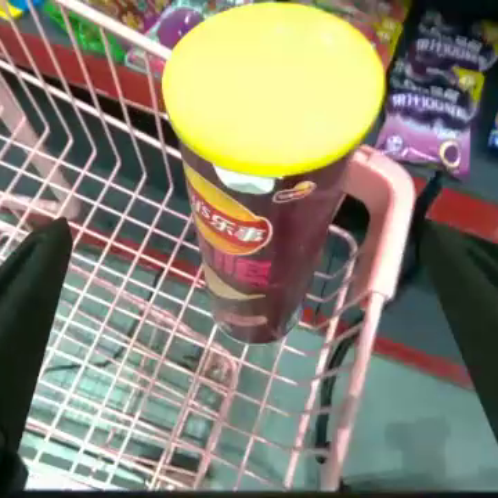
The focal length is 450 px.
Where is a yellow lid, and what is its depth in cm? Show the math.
Pixel: (275, 71)
Edge pixels: (163, 89), (383, 89)
Apparent size = 383 - 163 = 220 px
Real size ≈ 7.1 cm
Depth = focal length · real size / apparent size = 450 · 7.1 / 220 = 14.5 cm
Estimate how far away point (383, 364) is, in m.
0.927
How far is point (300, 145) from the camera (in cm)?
13.6
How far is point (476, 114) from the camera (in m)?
0.545
